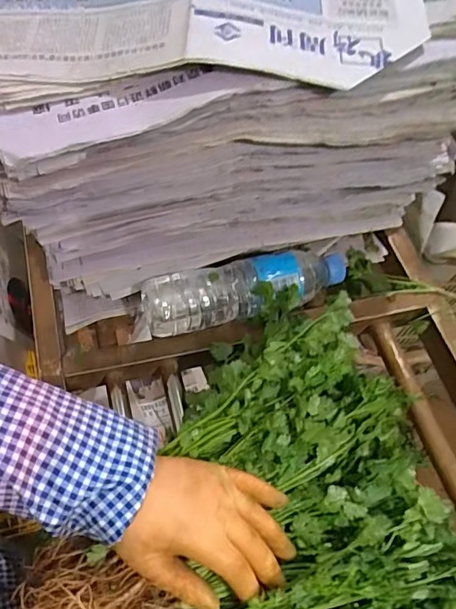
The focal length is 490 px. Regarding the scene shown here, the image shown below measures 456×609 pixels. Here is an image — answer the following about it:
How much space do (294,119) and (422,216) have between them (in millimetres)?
413

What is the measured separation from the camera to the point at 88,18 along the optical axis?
1.415 ft

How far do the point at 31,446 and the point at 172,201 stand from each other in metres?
0.255

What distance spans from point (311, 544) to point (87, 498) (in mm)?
185

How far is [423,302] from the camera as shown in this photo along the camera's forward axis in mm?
578

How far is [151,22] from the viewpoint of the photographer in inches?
16.52

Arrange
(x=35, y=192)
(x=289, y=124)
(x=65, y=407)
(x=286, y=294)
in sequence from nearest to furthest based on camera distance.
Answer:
(x=65, y=407), (x=35, y=192), (x=289, y=124), (x=286, y=294)

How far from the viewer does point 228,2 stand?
428 mm

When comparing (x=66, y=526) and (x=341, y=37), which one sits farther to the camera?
(x=341, y=37)

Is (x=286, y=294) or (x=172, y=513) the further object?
(x=286, y=294)

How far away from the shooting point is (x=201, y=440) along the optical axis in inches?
16.10

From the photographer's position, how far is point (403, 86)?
0.441 meters

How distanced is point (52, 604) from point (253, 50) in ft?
1.492

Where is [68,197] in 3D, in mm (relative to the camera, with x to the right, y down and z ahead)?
(-134, -87, 404)

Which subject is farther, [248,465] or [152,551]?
[248,465]

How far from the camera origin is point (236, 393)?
424 millimetres

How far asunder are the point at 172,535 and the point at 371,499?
163 millimetres

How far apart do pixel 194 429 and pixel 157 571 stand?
0.404 ft

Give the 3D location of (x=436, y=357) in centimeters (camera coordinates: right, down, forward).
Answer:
(22.7, 6.4, 57.0)

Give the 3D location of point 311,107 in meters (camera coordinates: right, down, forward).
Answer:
(0.062, -0.151, 0.422)

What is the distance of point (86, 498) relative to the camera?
1.038ft

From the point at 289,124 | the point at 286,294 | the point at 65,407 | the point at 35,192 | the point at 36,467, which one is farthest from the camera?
the point at 286,294

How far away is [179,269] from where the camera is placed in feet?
1.767
